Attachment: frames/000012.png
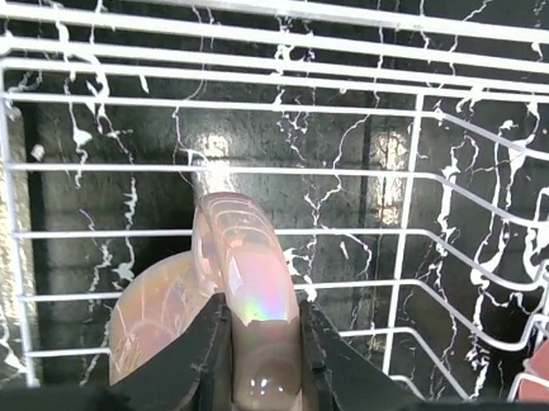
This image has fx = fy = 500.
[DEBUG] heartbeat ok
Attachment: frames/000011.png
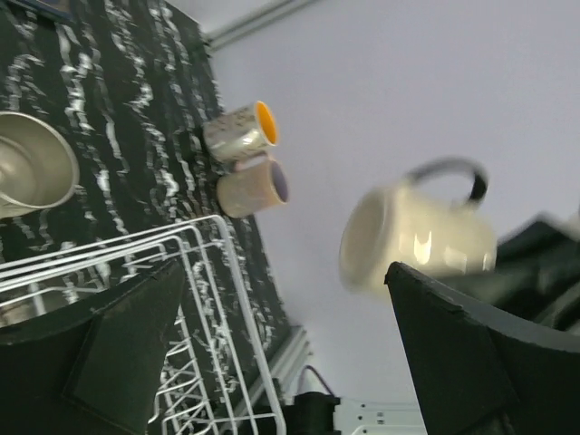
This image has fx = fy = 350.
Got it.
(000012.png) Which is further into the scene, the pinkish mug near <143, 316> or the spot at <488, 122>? The spot at <488, 122>.
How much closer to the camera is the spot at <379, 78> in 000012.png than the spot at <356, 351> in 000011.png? 59.5 cm.
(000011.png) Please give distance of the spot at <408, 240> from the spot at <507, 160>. 58.9 cm.
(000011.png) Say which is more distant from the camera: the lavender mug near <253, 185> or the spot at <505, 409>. The lavender mug near <253, 185>.
